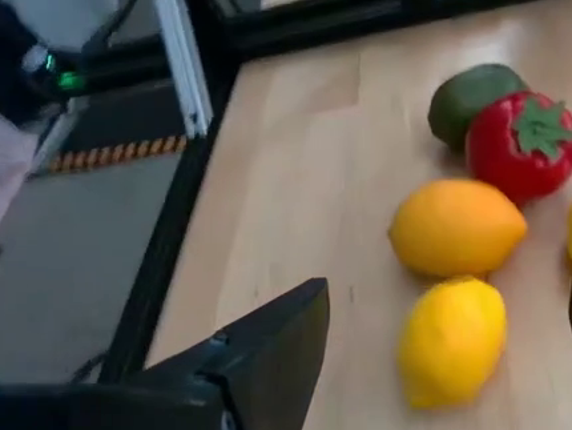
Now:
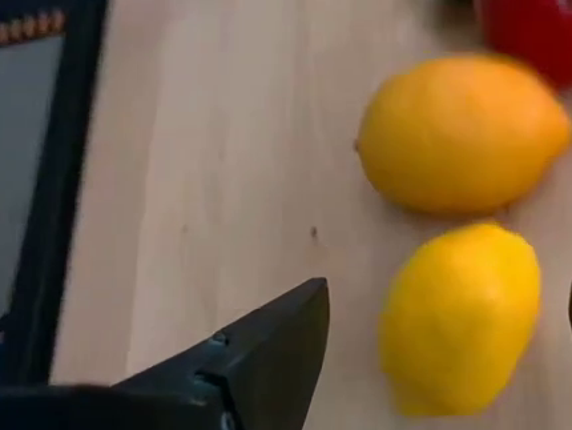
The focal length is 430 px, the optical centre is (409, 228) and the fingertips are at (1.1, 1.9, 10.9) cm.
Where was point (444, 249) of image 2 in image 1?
[444, 288]
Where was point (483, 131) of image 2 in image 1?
[470, 223]
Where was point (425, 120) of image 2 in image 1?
[434, 215]
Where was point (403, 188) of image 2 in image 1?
[419, 258]
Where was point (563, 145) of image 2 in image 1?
[520, 236]
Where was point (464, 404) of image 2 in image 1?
[455, 391]
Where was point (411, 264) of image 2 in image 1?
[420, 301]
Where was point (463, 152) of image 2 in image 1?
[458, 235]
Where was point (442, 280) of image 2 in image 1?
[441, 304]
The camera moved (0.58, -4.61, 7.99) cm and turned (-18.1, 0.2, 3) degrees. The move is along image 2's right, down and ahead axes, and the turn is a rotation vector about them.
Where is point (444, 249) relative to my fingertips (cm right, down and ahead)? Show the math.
Match in image 1: (444, 288)
Lens distortion: small
With the camera's turn undone = (444, 288) rotated by (18.1, -0.2, -3) degrees = (442, 149)
Disparity in y = 149 − 249 = -100 px
Pixels from centre = 149 − 228 = -79 px
Depth = (focal length × move down − pixels from centre × move ahead) ÷ disparity = (430 × (-4.61) − (-79) × 7.99) ÷ (-100) = (-1982.3 − (-631.21)) ÷ (-100) = -1351.09 ÷ (-100) = 13.5 cm
Right of the camera = (x − centre x) × depth ÷ focal length = (444 − 409) × 13.5 ÷ 430 = 1.1 cm
Down from the camera = (y − centre y) × depth ÷ focal length = (249 − 228) × 13.5 ÷ 430 = 0.7 cm
Offset = (right, down, depth) − fingertips = (1.1, 0.7, 13.5) − (1.1, 1.9, 10.9) = (0.0, -1.2, 2.6) cm
Is that point where the fingertips would close? no
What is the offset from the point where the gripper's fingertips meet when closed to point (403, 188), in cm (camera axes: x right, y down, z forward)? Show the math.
Match in image 1: (419, 258)
Lens distortion: small
With the camera's turn undone = (419, 258) rotated by (18.1, -0.2, -3) degrees = (416, 119)
Disparity in y = 119 − 188 = -69 px
Pixels from centre = 119 − 228 = -109 px
Depth = (focal length × move down − pixels from centre × move ahead) ÷ disparity = (430 × (-4.61) − (-109) × 7.99) ÷ (-69) = (-1982.3 − (-870.91)) ÷ (-69) = -1111.39 ÷ (-69) = 16.1 cm
Right of the camera = (x − centre x) × depth ÷ focal length = (403 − 409) × 16.1 ÷ 430 = -0.2 cm
Down from the camera = (y − centre y) × depth ÷ focal length = (188 − 228) × 16.1 ÷ 430 = -1.5 cm
Offset = (right, down, depth) − fingertips = (-0.2, -1.5, 16.1) − (1.1, 1.9, 10.9) = (-1.3, -3.4, 5.2) cm
Is that point where the fingertips would close? no
